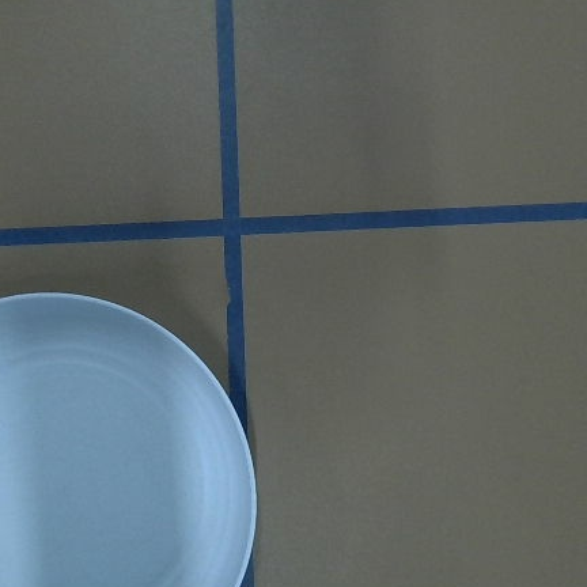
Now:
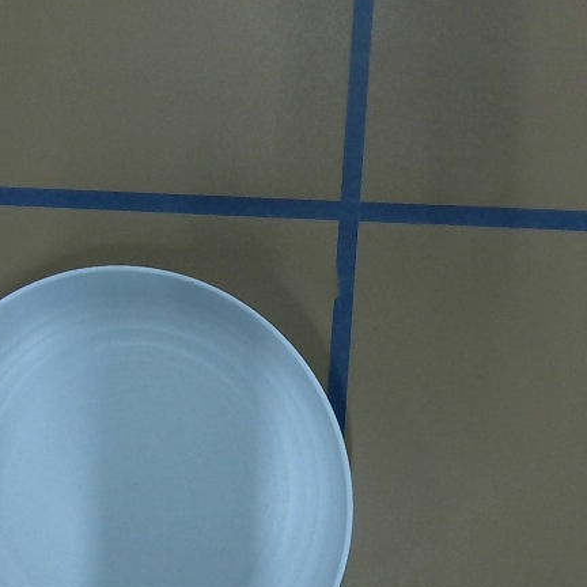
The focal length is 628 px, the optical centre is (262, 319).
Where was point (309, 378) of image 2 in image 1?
[209, 378]
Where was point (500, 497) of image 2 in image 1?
[386, 461]
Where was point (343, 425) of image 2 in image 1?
[244, 415]
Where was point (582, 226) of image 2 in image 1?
[428, 223]
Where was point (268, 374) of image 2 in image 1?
[174, 376]
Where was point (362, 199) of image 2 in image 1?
[241, 214]
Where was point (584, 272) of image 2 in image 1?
[435, 262]
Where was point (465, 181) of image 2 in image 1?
[328, 193]
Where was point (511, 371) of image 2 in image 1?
[383, 352]
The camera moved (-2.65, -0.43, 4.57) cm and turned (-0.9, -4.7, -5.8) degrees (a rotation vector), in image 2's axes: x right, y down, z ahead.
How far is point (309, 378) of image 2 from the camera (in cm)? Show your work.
Match in image 1: (209, 378)
Lens distortion: small
With the camera's turn undone = (209, 378) rotated by (0.9, 4.7, 5.8) degrees = (255, 365)
Parallax in x = 255 - 309 = -54 px
Pixels from centre = 255 - 262 = -7 px
Depth = (focal length * move right - pixels from centre * move ahead) / parallax = (628 * (-2.65) - (-7) * 4.57) / (-54) = (-1664.2 - (-31.99)) / (-54) = -1632.21 / (-54) = 30.2 cm
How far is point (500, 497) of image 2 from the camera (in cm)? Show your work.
Match in image 1: (386, 461)
Lens distortion: small
With the camera's turn undone = (386, 461) rotated by (0.9, 4.7, 5.8) degrees = (425, 468)
Parallax in x = 425 - 500 = -75 px
Pixels from centre = 425 - 262 = 163 px
Depth = (focal length * move right - pixels from centre * move ahead) / parallax = (628 * (-2.65) - 163 * 4.57) / (-75) = (-1664.2 - 744.91) / (-75) = -2409.11 / (-75) = 32.1 cm
